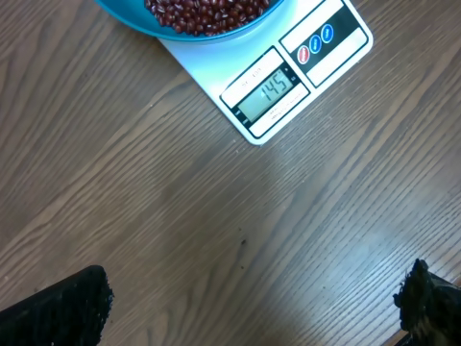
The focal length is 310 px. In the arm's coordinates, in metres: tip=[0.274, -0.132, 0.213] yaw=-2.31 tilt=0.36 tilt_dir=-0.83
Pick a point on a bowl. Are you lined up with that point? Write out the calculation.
Bowl: at (125, 14)
Going straight down, the gripper lands at: (253, 185)
Gap right in the picture ≈ -0.091 m
Gap up in the picture ≈ 0.131 m
Picture right, in the arm's axes = (cos(yaw), sin(yaw)) = (cos(-2.31), sin(-2.31)) = (-0.674, -0.739)
Picture up, in the arm's axes = (-sin(yaw), cos(yaw)) = (0.739, -0.674)
Move = gap right × picture right + gap up × picture up = -0.091 × (-0.674, -0.739) + 0.131 × (0.739, -0.674) = (0.158, -0.021) m
Goal = tip + move = (0.274, -0.132) + (0.158, -0.021) = (0.432, -0.153) m
Length of the move = √(0.158² + (-0.021)²) = 0.159 m
Lined up (within 0.02 m)? 0.159 ≥ 0.02, so no
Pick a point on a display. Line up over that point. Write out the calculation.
Display: at (264, 96)
Going straight down, the gripper lands at: (253, 185)
Gap right in the picture ≈ 0.009 m
Gap up in the picture ≈ 0.087 m
Picture right, in the arm's axes = (cos(yaw), sin(yaw)) = (cos(-2.31), sin(-2.31)) = (-0.674, -0.739)
Picture up, in the arm's axes = (-sin(yaw), cos(yaw)) = (0.739, -0.674)
Move = gap right × picture right + gap up × picture up = 0.009 × (-0.674, -0.739) + 0.087 × (0.739, -0.674) = (0.058, -0.065) m
Goal = tip + move = (0.274, -0.132) + (0.058, -0.065) = (0.332, -0.197) m
Length of the move = √(0.058² + (-0.065)²) = 0.087 m
Lined up before the move (within 0.02 m)? 0.087 ≥ 0.02, so no
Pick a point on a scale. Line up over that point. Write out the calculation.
Scale: at (266, 68)
Going straight down, the gripper lands at: (253, 185)
Gap right in the picture ≈ 0.010 m
Gap up in the picture ≈ 0.111 m
Picture right, in the arm's axes = (cos(yaw), sin(yaw)) = (cos(-2.31), sin(-2.31)) = (-0.674, -0.739)
Picture up, in the arm's axes = (-sin(yaw), cos(yaw)) = (0.739, -0.674)
Move = gap right × picture right + gap up × picture up = 0.010 × (-0.674, -0.739) + 0.111 × (0.739, -0.674) = (0.075, -0.082) m
Goal = tip + move = (0.274, -0.132) + (0.075, -0.082) = (0.349, -0.214) m
Length of the move = √(0.075² + (-0.082)²) = 0.111 m
Lined up before the move (within 0.02 m)? 0.111 ≥ 0.02, so no
